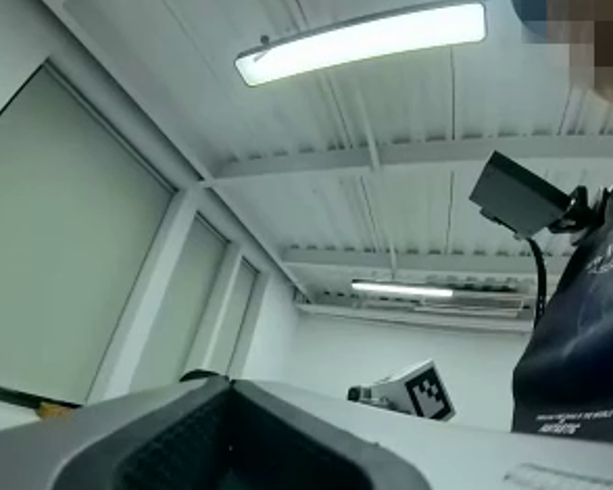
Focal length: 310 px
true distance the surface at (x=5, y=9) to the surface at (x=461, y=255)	4.26 meters
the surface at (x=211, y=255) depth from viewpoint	3.18 meters
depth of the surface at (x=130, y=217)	2.12 meters
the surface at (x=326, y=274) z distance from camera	4.46 meters
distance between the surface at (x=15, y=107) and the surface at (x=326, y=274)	3.96 meters
